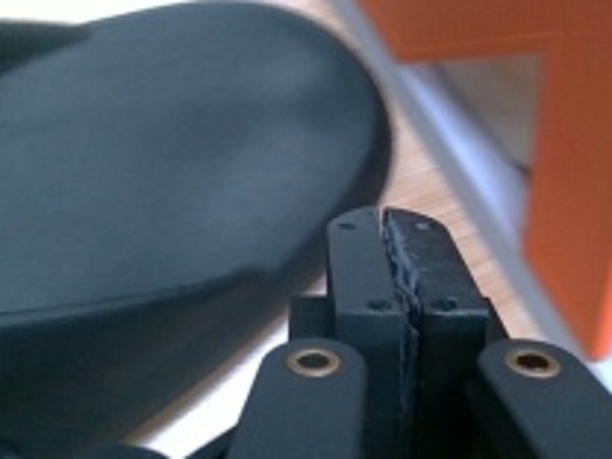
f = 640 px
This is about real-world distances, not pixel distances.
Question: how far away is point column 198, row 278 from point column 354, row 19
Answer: 11.6 cm

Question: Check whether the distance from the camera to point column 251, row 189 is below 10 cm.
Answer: no

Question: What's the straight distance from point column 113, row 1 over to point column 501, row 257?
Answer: 14.7 cm

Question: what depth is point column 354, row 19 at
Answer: 21.7 cm

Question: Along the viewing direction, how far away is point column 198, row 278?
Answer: 14.6 cm

